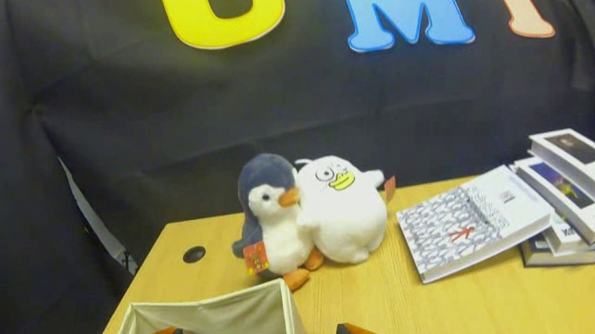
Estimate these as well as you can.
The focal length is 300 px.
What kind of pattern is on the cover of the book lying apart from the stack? A repeated grey and white pattern with a small red figure
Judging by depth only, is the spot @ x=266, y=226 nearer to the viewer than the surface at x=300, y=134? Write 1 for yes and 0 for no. 1
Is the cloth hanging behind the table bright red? No, the cloth hanging behind the table is black.
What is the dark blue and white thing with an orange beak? A plush penguin
